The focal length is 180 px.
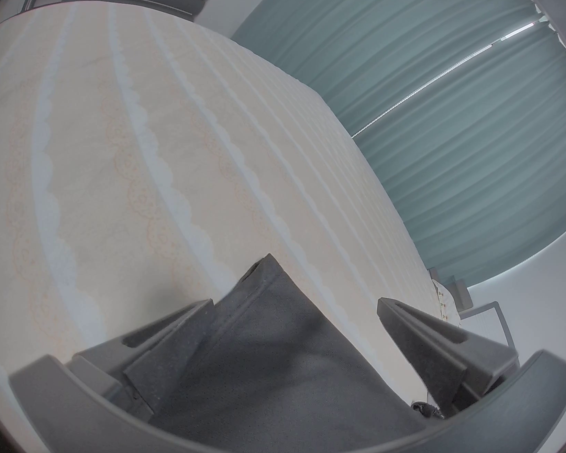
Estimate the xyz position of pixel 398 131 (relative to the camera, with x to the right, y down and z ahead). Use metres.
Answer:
(0.802, -0.655, 0.992)

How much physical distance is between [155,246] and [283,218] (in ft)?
0.39

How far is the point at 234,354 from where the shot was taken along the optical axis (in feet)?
0.28

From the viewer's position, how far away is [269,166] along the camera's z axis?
0.20 m

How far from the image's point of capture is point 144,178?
0.10 meters

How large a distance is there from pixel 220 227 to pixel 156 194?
49mm

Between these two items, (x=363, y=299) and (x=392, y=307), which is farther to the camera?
(x=363, y=299)

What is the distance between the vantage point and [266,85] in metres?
0.34

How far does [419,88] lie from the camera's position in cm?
78.6

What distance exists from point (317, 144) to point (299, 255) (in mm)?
295

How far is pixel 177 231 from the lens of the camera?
0.10 meters

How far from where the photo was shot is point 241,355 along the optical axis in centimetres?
8.7

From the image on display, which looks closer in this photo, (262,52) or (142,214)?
(142,214)

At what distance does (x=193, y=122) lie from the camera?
0.15m

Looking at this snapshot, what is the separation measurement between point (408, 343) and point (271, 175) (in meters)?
0.19

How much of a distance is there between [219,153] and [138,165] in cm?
7.3

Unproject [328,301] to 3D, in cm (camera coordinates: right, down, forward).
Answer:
(4.5, 7.7, 17.0)

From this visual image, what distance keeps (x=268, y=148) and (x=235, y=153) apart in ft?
0.20

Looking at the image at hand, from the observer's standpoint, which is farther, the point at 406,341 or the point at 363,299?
the point at 363,299

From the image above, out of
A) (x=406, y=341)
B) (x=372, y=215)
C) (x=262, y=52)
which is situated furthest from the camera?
(x=262, y=52)

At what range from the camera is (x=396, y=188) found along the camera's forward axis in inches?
45.69

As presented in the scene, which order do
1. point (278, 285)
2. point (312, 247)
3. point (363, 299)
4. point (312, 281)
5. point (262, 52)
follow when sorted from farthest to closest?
point (262, 52) → point (363, 299) → point (312, 247) → point (312, 281) → point (278, 285)

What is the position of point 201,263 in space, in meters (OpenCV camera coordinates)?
(-0.051, 0.023, 0.106)
